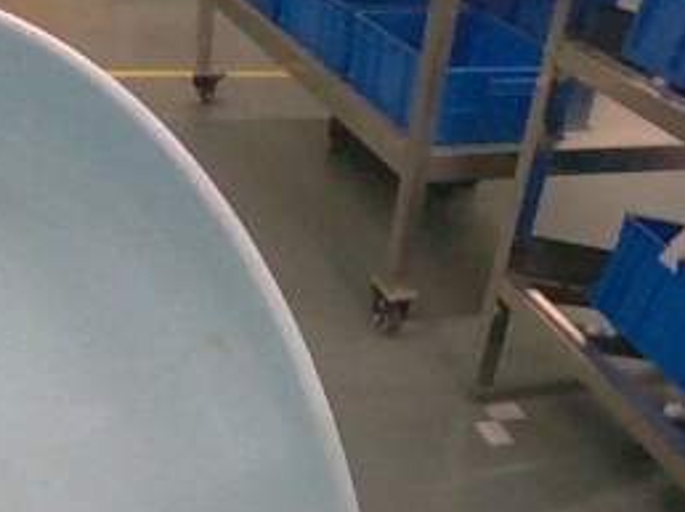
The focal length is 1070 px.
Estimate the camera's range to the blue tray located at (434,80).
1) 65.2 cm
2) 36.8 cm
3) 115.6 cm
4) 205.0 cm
4)

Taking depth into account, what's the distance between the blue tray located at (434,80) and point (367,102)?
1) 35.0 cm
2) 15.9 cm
1)

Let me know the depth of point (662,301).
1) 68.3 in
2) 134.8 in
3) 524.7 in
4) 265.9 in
1)

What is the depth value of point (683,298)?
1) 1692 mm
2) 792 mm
1)

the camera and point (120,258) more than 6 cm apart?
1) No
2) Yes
2)

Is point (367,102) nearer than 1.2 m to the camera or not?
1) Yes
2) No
2)

